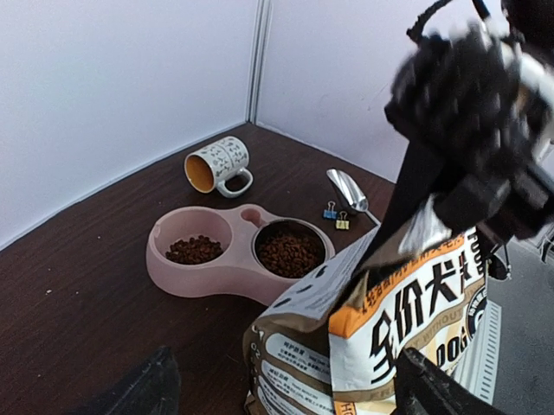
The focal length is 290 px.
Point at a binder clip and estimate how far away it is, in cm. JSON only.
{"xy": [330, 213], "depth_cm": 58.7}
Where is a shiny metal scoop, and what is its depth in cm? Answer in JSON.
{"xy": [351, 194], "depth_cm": 58.6}
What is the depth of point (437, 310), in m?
0.211
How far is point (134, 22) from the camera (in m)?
0.461
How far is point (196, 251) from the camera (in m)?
0.449
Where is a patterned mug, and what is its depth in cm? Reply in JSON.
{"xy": [222, 160], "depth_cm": 56.2}
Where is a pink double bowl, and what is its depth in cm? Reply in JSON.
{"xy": [235, 272], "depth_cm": 39.8}
